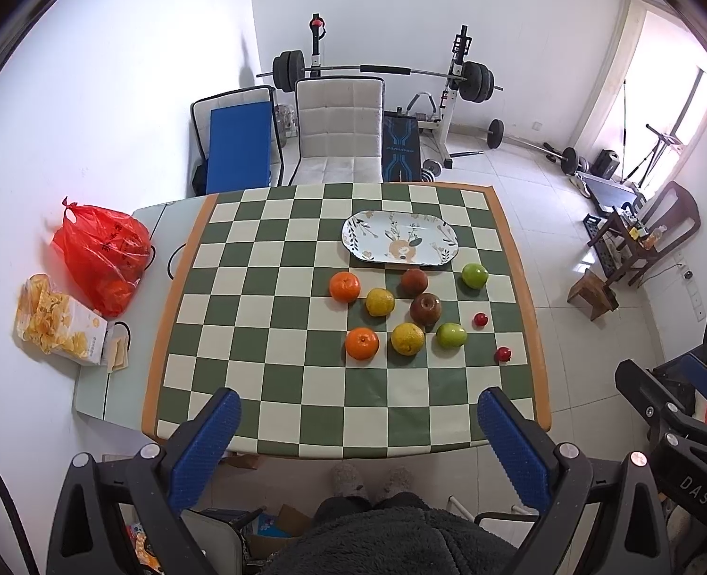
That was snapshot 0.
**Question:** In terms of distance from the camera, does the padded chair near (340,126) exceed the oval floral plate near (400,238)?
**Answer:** yes

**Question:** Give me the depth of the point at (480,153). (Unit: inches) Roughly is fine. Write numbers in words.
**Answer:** eighty-three inches

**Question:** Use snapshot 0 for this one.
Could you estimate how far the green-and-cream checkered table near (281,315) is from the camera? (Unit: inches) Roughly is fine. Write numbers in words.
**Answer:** twenty-three inches

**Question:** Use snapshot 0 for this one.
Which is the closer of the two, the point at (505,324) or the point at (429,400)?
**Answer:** the point at (429,400)

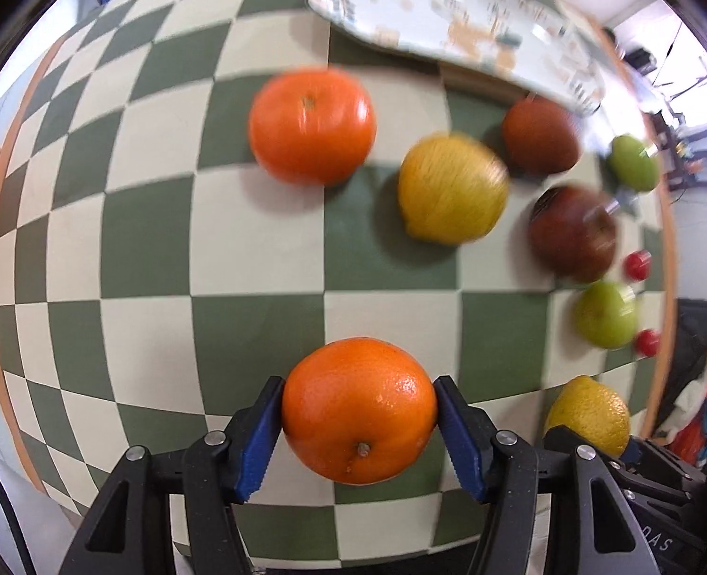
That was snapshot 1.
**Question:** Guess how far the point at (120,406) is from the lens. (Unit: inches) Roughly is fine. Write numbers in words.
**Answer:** five inches

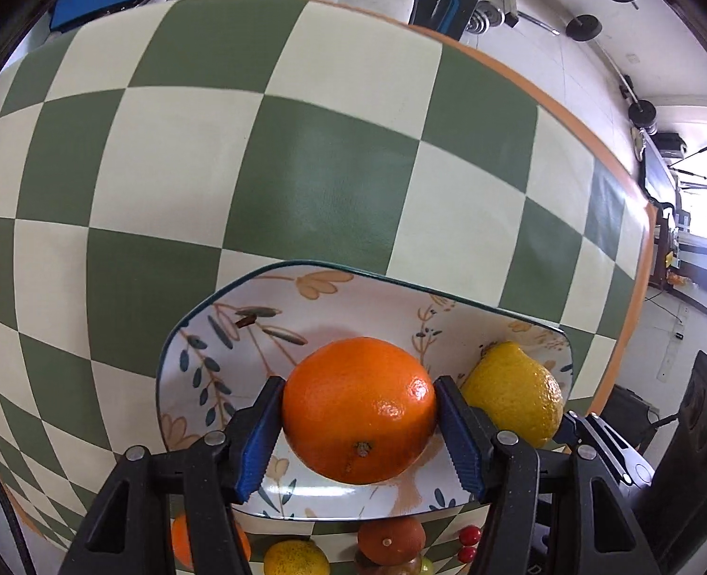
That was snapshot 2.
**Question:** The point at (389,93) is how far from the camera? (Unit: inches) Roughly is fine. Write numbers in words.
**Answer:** five inches

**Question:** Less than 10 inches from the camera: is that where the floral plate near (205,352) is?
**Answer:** yes

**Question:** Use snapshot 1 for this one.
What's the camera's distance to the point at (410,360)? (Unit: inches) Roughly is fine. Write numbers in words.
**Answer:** four inches

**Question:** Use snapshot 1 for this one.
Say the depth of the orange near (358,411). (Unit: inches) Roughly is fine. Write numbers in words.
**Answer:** three inches

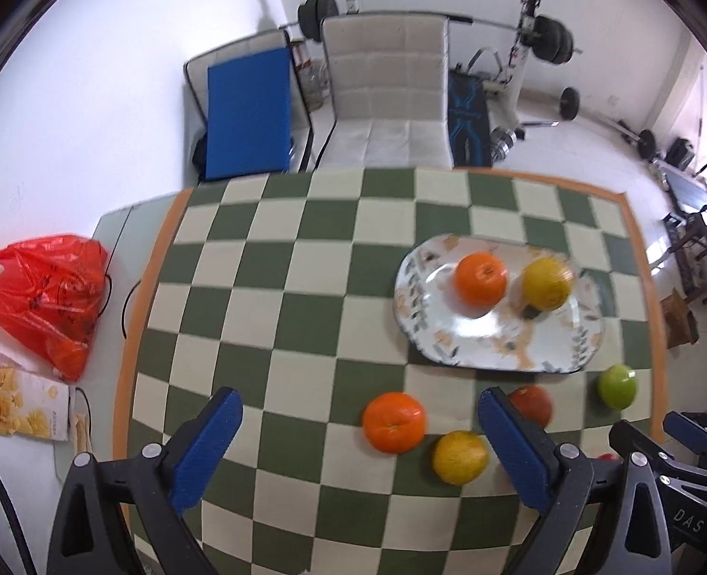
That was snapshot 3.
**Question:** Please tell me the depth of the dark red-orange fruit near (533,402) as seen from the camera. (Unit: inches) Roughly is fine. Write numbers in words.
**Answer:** nine inches

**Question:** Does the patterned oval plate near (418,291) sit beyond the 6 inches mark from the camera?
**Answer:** yes

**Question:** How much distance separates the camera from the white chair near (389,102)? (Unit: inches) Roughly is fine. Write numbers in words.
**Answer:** thirty-three inches

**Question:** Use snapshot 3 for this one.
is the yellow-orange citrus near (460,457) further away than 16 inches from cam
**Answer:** no

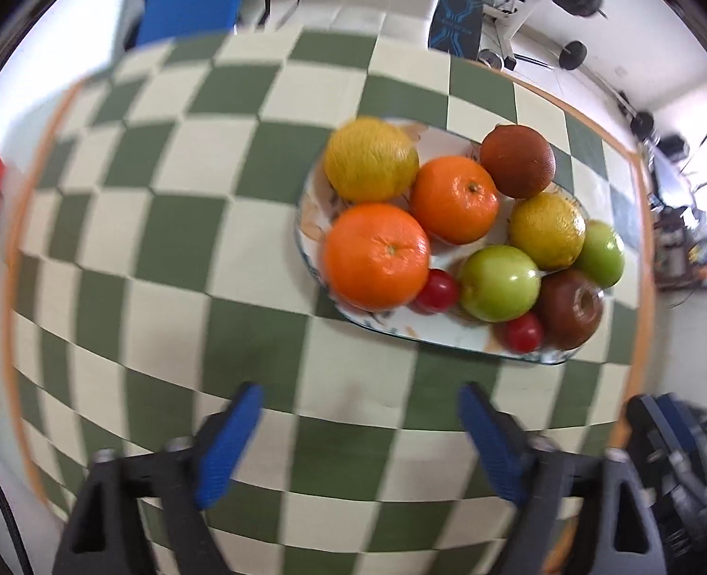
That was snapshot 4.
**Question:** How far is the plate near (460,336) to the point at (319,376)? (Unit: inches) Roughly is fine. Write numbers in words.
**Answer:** four inches

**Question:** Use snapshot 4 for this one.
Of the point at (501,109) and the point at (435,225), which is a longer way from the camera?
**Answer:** the point at (501,109)

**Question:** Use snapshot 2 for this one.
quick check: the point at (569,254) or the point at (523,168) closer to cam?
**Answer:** the point at (523,168)

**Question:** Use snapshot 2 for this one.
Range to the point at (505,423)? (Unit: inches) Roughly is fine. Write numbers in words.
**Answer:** five inches

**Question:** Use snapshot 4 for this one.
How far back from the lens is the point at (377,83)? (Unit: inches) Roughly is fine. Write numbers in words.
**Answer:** nine inches

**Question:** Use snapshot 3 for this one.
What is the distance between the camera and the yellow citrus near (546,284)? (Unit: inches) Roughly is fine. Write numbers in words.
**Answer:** ten inches

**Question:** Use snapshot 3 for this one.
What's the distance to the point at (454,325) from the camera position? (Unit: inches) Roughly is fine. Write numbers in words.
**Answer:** twelve inches

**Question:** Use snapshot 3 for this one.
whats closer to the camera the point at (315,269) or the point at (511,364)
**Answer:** the point at (511,364)

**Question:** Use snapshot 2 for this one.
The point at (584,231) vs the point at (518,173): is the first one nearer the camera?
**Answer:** no

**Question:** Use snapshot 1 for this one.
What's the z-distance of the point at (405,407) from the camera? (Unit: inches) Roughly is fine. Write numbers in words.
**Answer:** three inches

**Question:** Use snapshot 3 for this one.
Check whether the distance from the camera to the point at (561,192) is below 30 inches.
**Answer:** yes

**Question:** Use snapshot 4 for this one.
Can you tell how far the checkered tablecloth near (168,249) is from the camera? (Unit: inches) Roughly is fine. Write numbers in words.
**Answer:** eight inches

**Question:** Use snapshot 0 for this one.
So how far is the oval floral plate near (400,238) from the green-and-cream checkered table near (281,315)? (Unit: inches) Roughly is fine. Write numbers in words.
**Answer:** thirteen inches

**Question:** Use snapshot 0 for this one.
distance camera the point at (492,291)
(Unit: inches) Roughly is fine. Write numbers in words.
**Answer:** twenty-four inches

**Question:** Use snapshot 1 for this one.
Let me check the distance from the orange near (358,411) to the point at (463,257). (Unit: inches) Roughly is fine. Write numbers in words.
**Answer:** four inches

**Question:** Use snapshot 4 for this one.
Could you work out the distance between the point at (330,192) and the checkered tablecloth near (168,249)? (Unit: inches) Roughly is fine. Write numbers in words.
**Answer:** five inches

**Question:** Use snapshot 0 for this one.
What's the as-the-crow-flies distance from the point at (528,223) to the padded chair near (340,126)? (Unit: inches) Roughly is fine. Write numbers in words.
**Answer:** fifty-five inches

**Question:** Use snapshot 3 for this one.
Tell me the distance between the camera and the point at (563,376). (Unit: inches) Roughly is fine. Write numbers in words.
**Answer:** eleven inches

